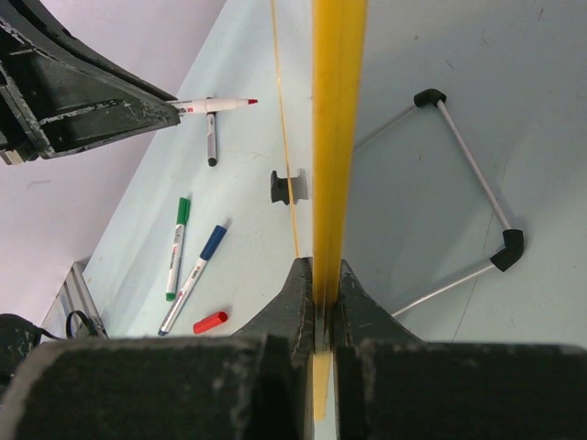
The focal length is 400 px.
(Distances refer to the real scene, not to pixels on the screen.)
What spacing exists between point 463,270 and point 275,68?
38.0 cm

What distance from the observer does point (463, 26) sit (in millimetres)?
304

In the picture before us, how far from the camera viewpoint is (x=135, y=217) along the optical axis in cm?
66.5

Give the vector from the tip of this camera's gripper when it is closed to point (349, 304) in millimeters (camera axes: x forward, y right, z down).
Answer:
(-54, 1, 3)

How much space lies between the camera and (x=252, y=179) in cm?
44.9

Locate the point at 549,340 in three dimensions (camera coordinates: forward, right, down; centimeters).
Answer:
(18.7, 13.0, 6.1)

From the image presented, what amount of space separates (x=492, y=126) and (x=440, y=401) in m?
0.265

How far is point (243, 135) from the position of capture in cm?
50.2

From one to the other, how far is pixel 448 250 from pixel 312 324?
7.35 inches

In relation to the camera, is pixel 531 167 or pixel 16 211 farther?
pixel 16 211

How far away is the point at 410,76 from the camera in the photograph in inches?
12.86

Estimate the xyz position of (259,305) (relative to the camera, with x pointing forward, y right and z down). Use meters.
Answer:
(0.360, -0.030, 0.078)

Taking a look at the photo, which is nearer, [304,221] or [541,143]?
[541,143]

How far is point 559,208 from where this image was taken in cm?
20.5

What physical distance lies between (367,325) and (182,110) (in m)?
0.238

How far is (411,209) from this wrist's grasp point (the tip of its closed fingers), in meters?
0.149

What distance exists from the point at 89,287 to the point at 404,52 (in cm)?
62.9

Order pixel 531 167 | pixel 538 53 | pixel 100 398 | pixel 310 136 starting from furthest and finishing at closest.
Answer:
1. pixel 310 136
2. pixel 538 53
3. pixel 531 167
4. pixel 100 398

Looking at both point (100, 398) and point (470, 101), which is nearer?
point (100, 398)

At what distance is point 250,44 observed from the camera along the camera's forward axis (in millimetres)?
595

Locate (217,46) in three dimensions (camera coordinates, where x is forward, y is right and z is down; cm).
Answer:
(69.5, -12.9, -30.1)

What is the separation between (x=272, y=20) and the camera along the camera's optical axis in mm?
572

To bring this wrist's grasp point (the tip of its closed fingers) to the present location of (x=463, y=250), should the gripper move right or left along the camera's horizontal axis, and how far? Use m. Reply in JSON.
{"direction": "right", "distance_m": 0.093}

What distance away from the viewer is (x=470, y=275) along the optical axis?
0.751 ft

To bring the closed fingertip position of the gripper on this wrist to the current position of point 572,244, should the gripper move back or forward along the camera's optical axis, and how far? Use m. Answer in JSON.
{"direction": "forward", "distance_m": 0.046}

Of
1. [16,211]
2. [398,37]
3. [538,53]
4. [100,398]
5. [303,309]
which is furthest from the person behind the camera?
[16,211]

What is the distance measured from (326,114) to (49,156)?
0.857 ft
